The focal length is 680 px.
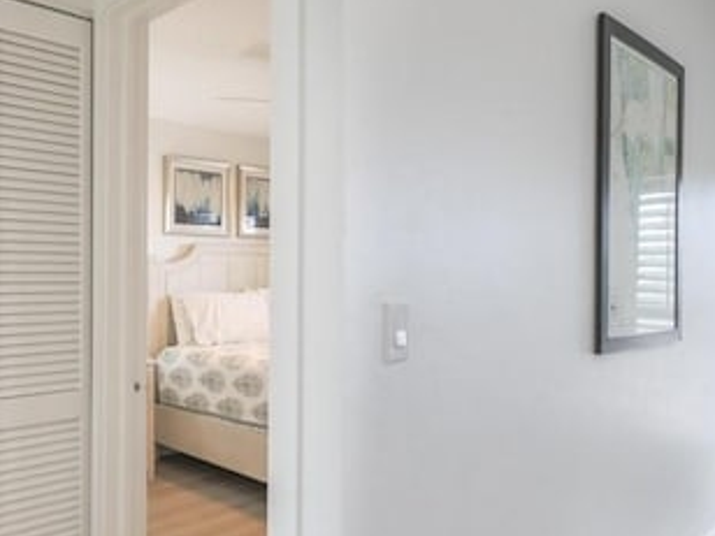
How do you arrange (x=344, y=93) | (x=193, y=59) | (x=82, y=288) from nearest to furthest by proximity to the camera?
(x=344, y=93) → (x=82, y=288) → (x=193, y=59)

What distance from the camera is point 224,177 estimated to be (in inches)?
213

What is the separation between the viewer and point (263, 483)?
388 centimetres

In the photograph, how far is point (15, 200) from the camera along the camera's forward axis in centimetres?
181

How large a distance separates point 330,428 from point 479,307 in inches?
20.0

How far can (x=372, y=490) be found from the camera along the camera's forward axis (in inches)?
50.7

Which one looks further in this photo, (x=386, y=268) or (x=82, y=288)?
(x=82, y=288)

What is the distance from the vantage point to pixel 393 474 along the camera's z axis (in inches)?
52.6

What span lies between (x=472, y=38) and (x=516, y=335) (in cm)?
70

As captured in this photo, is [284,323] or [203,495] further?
[203,495]

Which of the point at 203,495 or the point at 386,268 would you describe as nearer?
the point at 386,268

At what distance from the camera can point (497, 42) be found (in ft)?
5.39

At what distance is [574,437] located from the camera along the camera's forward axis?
75.4 inches

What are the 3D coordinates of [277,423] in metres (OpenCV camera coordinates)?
(-0.16, 0.30, 1.31)

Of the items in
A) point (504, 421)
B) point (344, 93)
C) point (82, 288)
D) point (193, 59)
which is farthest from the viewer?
point (193, 59)

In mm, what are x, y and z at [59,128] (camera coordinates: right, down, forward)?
(-843, -389, 1900)

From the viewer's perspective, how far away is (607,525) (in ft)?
6.80

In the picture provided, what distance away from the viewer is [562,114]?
1875mm

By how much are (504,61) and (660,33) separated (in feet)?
3.58

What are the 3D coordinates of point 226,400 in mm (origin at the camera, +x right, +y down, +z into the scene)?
(-777, 781, 3930)

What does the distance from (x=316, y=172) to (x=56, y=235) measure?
100cm

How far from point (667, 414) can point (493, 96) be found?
147 cm

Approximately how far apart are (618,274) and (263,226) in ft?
13.2
